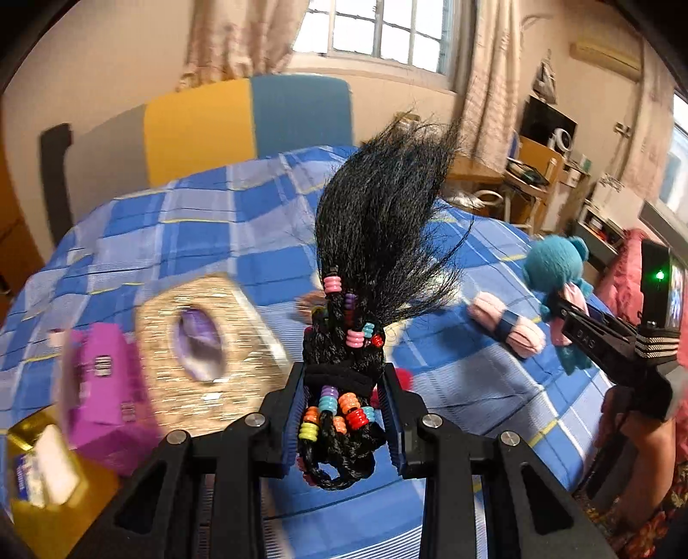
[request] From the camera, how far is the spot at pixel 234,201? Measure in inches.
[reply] 24.2 in or so.
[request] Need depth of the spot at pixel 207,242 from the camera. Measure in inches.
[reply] Around 19.4 in.
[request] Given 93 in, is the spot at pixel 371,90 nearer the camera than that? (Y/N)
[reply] Y
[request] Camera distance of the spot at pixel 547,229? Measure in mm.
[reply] Approximately 1702 mm.
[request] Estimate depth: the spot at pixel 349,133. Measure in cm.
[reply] About 86.4 cm.
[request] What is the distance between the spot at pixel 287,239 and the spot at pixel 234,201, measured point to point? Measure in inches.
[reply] Close to 9.3 in.
